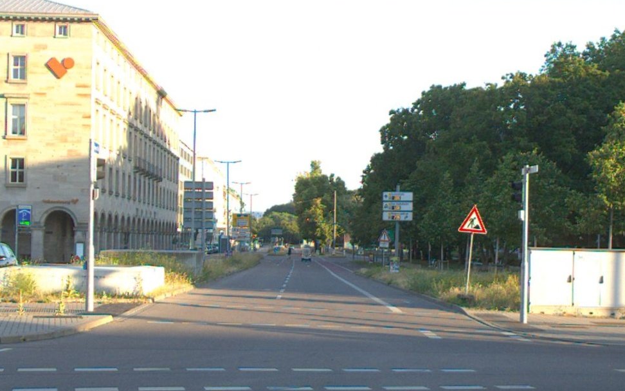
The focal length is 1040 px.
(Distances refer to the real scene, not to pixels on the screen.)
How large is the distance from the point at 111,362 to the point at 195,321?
766 centimetres

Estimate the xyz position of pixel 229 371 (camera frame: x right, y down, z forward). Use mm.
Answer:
(-1108, 2255, 13922)

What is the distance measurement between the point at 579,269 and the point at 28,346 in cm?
1668

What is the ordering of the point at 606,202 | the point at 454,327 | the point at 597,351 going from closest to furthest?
the point at 597,351
the point at 454,327
the point at 606,202

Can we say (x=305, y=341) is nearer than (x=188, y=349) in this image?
No

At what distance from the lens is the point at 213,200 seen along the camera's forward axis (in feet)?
210

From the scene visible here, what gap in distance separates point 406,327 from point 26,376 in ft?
38.9

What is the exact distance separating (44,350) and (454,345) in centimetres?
748

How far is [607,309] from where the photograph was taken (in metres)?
28.2

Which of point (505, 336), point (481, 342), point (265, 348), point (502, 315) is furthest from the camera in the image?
point (502, 315)

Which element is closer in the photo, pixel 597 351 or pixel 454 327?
pixel 597 351

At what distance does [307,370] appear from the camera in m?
14.2

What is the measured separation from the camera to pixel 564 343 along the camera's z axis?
20761 mm

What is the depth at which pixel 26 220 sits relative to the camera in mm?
76819

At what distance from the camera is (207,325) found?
21748 mm

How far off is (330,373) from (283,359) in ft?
6.49

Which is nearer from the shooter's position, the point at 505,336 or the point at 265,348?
the point at 265,348

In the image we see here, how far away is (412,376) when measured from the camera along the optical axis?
13.7 metres

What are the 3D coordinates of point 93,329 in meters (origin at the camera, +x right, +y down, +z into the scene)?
(-3.97, 2.32, 18.81)

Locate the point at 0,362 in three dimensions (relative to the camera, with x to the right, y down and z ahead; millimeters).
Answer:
(-4343, 2216, 14494)

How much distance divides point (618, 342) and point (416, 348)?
5.21 metres

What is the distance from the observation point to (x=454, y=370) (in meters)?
14.7

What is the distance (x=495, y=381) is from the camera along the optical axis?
1321cm
